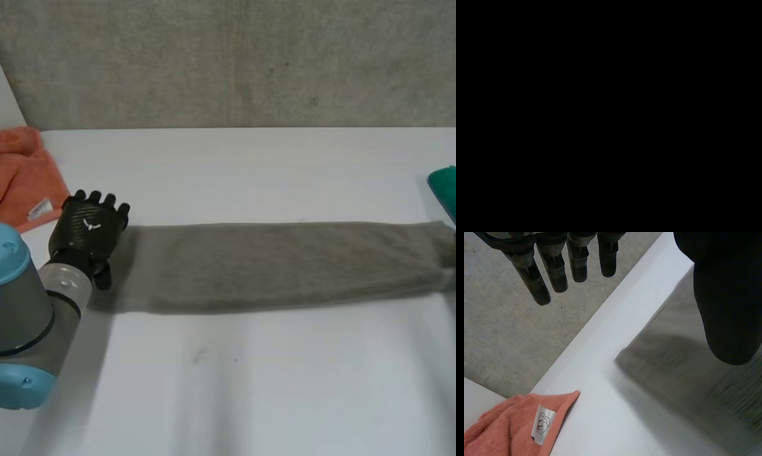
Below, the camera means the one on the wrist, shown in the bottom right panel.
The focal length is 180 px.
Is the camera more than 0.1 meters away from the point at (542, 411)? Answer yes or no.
Yes.

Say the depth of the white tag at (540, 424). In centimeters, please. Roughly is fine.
Its depth is about 28 centimeters.

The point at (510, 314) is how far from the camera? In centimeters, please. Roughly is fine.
Approximately 58 centimeters.

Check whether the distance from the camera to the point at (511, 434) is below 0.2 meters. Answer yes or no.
No.

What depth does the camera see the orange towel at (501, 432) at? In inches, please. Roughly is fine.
Approximately 13 inches.

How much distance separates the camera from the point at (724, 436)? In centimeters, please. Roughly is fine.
Depth: 12 centimeters.

